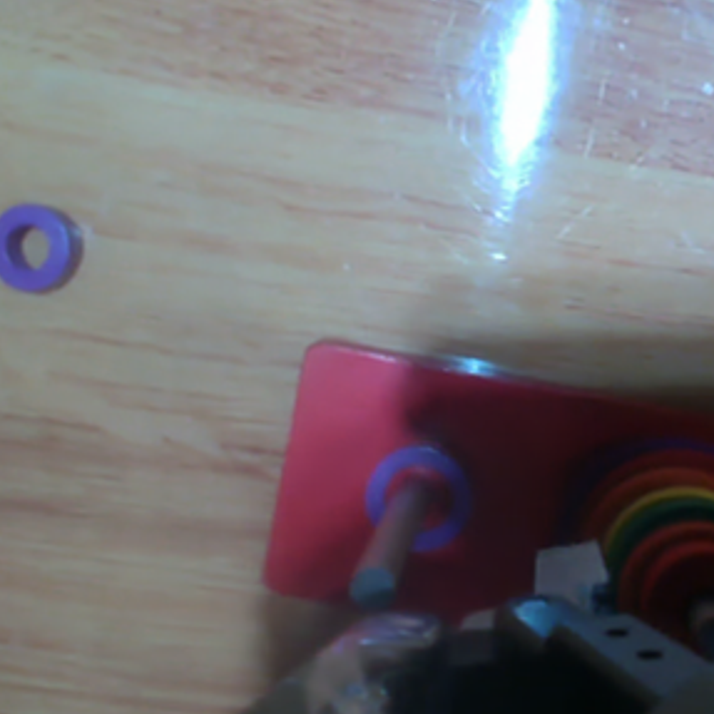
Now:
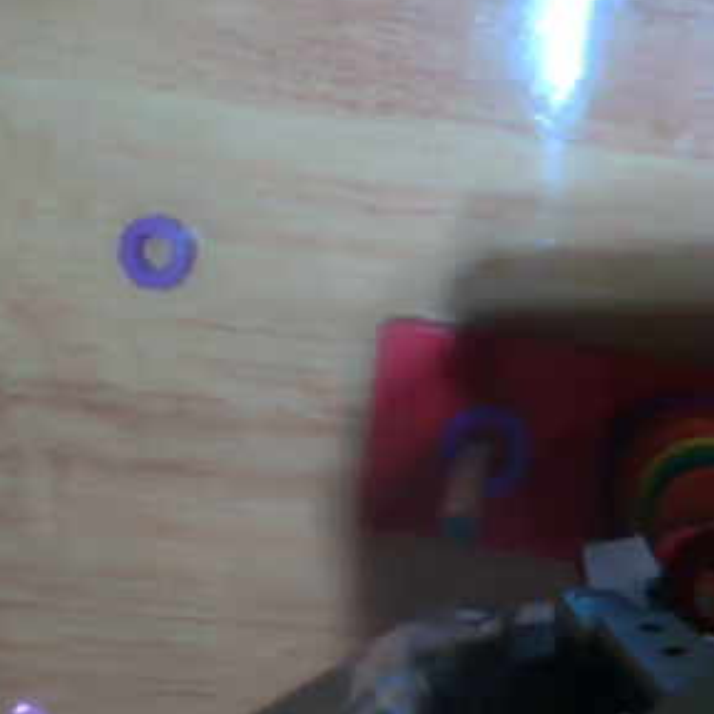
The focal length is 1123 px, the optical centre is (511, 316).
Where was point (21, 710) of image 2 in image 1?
out of view
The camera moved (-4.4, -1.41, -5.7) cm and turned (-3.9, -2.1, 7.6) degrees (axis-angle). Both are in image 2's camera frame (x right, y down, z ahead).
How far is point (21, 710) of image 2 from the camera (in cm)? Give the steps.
In image 1: out of view, so can't triangulate
Depth ≈ 34.6 cm
